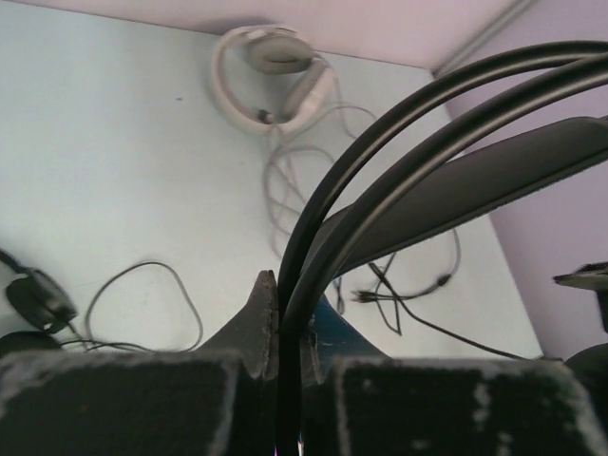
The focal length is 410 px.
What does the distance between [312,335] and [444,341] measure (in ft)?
2.331

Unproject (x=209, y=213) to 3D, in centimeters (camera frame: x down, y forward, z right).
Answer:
(-2.1, 58.2, -13.5)

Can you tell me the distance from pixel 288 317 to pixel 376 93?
85.4 cm

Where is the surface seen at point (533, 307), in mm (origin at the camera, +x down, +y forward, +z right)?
(179, 923, 518)

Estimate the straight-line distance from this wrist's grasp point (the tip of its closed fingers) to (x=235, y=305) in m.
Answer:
0.425

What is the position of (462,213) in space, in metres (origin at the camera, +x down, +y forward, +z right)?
(-0.004, 0.102, 0.039)

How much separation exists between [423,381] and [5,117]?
1.991 feet

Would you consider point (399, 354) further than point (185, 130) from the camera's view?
Yes

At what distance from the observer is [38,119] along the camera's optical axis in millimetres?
506

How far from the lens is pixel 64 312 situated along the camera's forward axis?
407 mm

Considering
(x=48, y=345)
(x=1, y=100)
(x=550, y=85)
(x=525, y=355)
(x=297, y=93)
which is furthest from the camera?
(x=525, y=355)

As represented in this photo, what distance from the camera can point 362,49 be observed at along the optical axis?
2.848ft

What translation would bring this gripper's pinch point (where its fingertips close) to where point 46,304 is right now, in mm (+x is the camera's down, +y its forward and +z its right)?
(57, 242, -247)

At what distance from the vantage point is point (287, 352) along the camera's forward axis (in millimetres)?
89

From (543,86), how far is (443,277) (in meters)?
0.742

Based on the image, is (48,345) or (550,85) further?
(48,345)

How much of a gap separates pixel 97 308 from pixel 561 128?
1.607 ft

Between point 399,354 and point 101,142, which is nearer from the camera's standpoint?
point 101,142

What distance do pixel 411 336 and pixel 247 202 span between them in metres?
0.357

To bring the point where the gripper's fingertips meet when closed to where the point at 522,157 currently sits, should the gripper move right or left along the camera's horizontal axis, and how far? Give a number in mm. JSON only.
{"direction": "right", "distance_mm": 62}

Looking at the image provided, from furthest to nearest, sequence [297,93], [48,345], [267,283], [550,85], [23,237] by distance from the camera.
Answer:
[297,93]
[23,237]
[48,345]
[267,283]
[550,85]

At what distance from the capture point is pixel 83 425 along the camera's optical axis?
30 millimetres

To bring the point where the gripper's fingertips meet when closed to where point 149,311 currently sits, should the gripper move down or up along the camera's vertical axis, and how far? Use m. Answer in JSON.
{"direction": "down", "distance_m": 0.084}

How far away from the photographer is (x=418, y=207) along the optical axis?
11.0 cm

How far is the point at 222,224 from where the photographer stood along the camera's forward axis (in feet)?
1.924

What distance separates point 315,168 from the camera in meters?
0.714

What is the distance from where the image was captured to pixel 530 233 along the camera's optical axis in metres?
0.912
